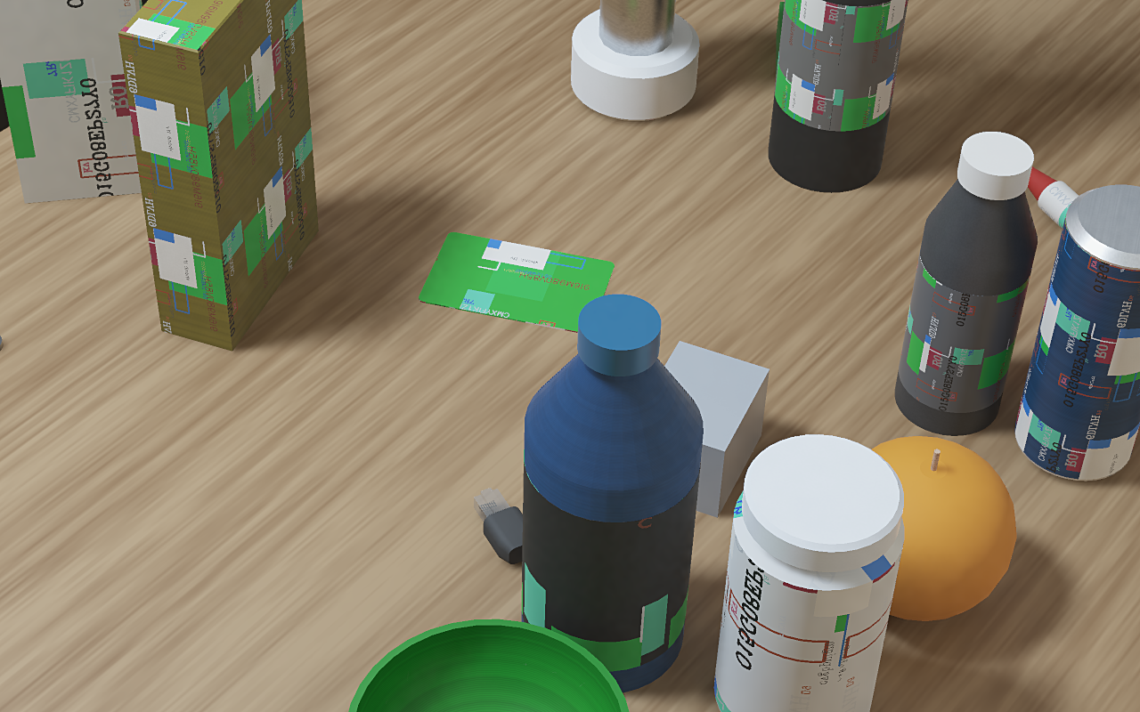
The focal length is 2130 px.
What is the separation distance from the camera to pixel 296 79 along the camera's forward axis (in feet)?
3.25

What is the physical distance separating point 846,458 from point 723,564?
14.2 cm

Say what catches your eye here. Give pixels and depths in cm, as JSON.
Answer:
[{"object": "jar", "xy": [810, 578], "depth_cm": 76.9}, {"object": "bottle", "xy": [612, 496], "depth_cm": 78.3}]

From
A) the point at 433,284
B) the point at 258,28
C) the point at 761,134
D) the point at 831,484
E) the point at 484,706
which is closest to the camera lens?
the point at 831,484

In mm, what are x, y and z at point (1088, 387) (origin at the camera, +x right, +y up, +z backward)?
(222, -14, -913)

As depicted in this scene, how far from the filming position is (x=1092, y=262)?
873 millimetres

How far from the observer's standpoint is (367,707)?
814mm

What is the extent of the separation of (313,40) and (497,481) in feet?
1.15

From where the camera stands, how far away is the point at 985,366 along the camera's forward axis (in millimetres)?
947

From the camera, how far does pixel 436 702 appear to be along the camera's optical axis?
84.0 centimetres

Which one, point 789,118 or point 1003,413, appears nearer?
point 1003,413

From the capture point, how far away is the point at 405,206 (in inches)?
42.71

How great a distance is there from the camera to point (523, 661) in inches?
33.13

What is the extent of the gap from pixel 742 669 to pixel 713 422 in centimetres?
13.6

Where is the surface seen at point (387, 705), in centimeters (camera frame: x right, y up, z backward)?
(-7.1, -13.5, -82.6)

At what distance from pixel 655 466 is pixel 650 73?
0.39m

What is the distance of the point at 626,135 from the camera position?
1.13 meters

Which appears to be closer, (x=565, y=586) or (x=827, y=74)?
(x=565, y=586)
